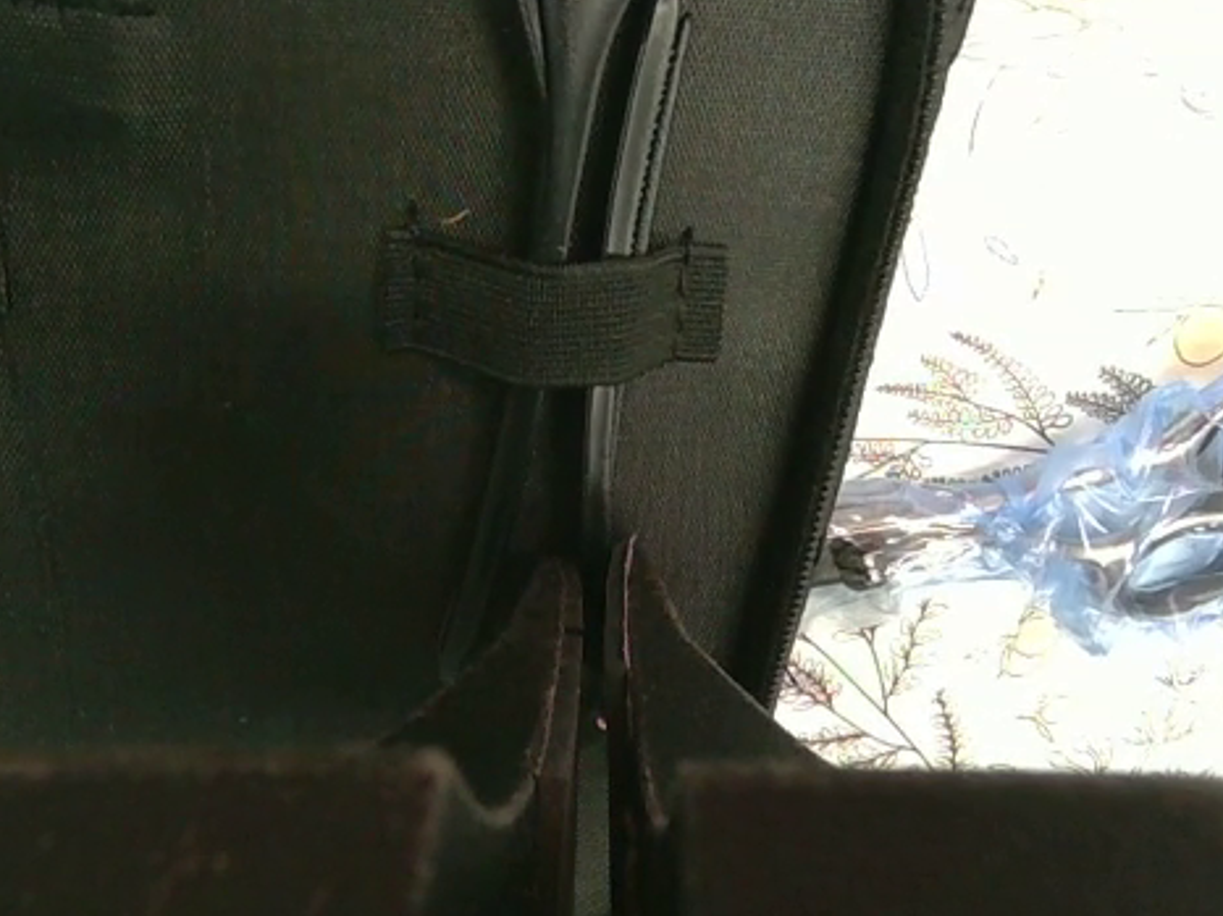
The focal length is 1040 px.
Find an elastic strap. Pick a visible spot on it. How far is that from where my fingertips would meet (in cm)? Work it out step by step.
Where the fingertips would meet: at (597, 577), depth ≈ 14.9 cm
Elastic strap: at (549, 305), depth ≈ 12.4 cm
Forward = object depth - fingertip depth = 12.4 - 14.9 = -2.5 cm
Right of the fingertips ≈ -0.5 cm
Down from the fingertips ≈ -3.6 cm
Total distance = √(forward² + right² + down²) = √((-2.5)² + (-0.5)² + (-3.6)²) = 4.4 cm
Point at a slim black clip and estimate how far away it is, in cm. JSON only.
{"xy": [649, 98], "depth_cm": 11.8}
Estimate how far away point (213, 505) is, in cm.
13.5
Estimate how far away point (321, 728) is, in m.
0.154
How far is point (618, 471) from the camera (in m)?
0.144
